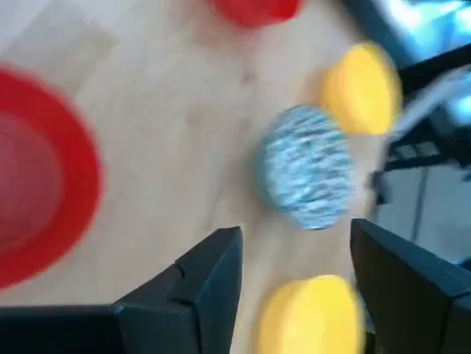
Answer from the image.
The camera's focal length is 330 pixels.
Q1. Which way should a virtual pan shift the view, left or right, so that the yellow bowl seen at <312, 318> drifts toward the centre?
A1. right

Q2. Suppose you stand behind the camera facing the same way. Which shoulder, left or right, is the yellow bowl seen at <312, 318> closer to?
A2. right

